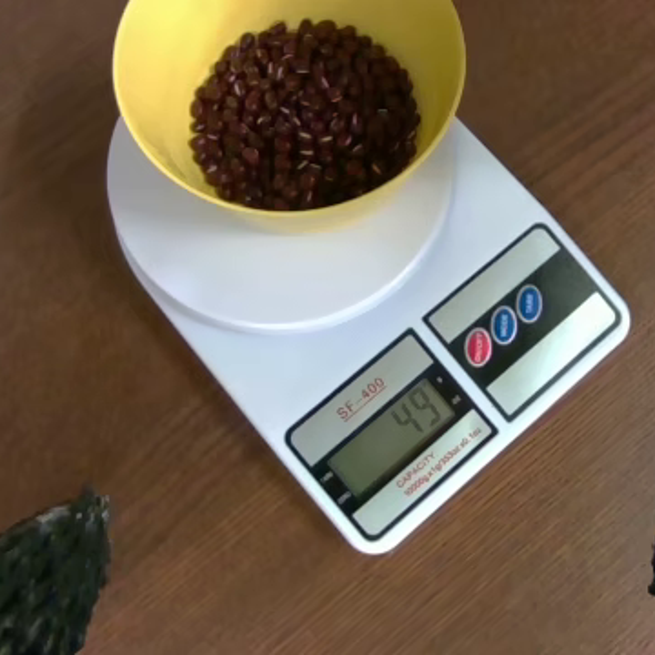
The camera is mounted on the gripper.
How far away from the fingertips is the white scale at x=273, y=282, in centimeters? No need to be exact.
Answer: 15 cm
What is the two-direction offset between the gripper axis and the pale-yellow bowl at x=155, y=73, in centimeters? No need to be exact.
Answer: left: 9 cm, then up: 6 cm
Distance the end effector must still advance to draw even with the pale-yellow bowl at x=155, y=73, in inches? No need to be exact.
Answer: 6 in
